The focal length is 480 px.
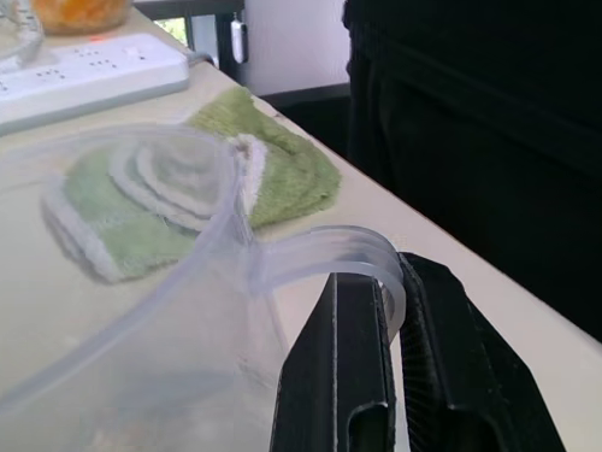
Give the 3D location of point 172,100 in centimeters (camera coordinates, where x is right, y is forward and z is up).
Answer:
(-10.8, 40.3, 10.5)

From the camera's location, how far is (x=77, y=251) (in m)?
0.236

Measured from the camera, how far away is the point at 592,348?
209mm

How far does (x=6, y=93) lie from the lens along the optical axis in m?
0.349

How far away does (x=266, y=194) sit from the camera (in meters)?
0.259

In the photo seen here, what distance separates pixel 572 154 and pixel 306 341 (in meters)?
0.205

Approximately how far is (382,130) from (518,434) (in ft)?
1.022

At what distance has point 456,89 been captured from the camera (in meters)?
0.269

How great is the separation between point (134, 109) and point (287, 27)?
0.515m

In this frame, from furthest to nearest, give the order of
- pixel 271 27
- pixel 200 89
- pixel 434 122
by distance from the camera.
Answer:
pixel 271 27 → pixel 200 89 → pixel 434 122

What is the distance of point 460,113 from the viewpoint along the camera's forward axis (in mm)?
273

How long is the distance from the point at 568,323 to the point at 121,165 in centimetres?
24.4

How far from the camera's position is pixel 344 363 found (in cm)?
6.4

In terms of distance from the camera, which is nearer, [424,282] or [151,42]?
[424,282]

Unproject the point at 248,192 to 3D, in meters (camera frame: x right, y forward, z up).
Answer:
(-0.027, 0.250, 0.018)

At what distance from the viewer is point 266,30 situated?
84.9 cm

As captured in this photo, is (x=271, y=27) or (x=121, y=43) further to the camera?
(x=271, y=27)

